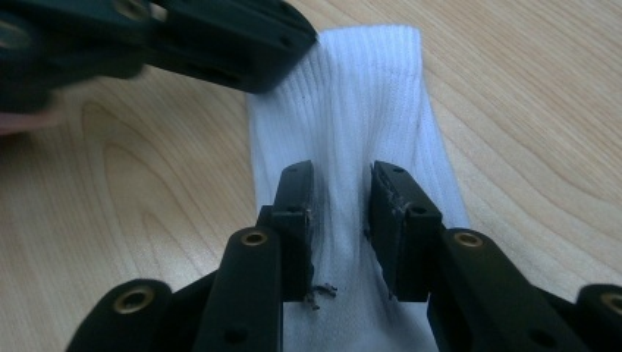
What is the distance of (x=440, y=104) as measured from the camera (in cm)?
12.6

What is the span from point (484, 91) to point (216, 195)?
0.372 ft

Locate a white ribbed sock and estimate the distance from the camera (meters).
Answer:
(367, 81), 0.107 meters

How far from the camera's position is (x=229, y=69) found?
8.9 cm

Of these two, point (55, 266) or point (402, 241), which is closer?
point (402, 241)

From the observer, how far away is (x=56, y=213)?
0.128 metres

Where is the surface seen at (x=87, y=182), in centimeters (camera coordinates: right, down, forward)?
(-9.2, 0.3, 13.1)

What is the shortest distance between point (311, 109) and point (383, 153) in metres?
0.028

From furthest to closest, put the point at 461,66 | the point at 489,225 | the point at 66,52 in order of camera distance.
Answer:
the point at 461,66 → the point at 489,225 → the point at 66,52

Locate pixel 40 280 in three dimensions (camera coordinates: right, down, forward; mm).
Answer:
(-101, 39, 118)

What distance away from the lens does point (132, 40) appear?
0.224 ft

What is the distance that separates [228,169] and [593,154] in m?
0.134

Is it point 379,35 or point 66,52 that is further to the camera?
point 379,35

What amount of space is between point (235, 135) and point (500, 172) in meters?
0.102

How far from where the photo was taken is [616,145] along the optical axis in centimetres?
11.3

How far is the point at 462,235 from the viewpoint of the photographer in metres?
0.067

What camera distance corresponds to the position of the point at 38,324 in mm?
113

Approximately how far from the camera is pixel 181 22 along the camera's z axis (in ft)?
0.245
